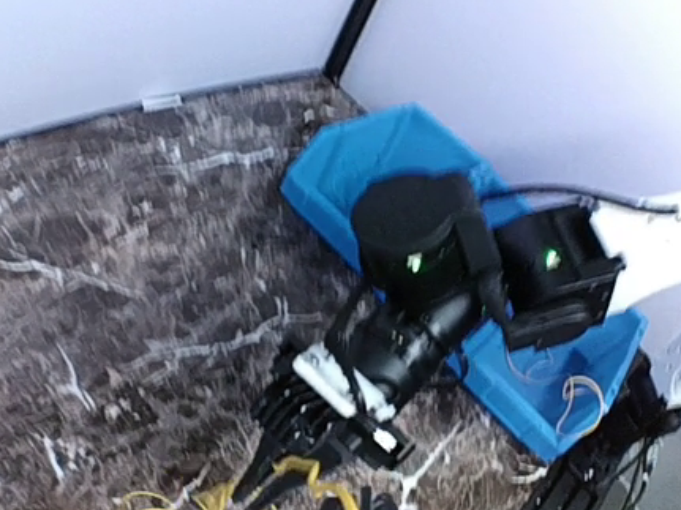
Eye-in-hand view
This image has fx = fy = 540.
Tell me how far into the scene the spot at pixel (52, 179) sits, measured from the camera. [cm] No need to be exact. 58 centimeters
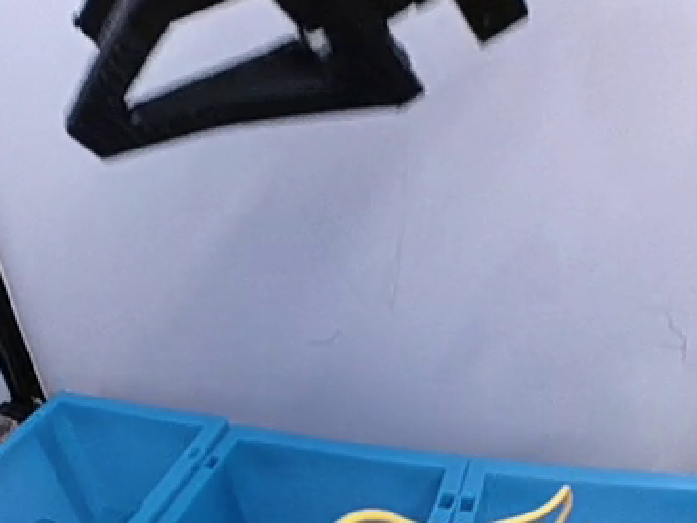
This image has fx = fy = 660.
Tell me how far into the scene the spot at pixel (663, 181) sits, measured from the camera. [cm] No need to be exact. 38 centimeters
